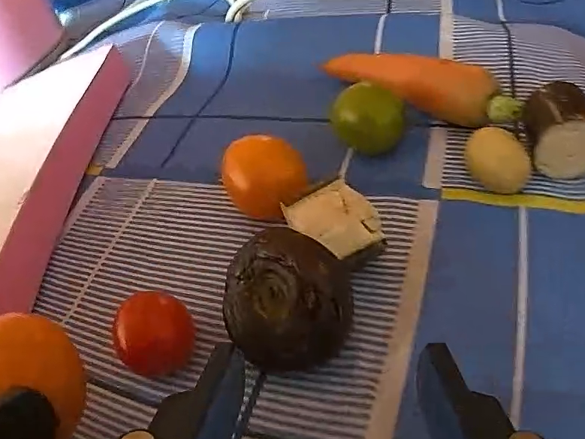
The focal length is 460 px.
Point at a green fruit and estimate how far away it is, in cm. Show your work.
Location: (366, 113)
Opposite edges: (336, 98), (400, 138)
Size in pixels = sqrt((400 - 336)**2 + (138 - 98)**2) = 75 px
Physical size ~ 3.4 cm
Distance = focal length * physical size / size in pixels = 460 * 3.4 / 75 = 20.9 cm
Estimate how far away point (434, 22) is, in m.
0.263
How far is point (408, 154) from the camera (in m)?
0.207
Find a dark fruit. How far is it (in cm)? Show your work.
Location: (287, 301)
Opposite edges: (287, 228), (287, 370)
Size in pixels = 370 - 228 = 142 px
Physical size ~ 4.3 cm
Distance = focal length * physical size / size in pixels = 460 * 4.3 / 142 = 13.9 cm
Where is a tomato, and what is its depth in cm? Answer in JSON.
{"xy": [153, 324], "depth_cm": 14.0}
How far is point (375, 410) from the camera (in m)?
0.130
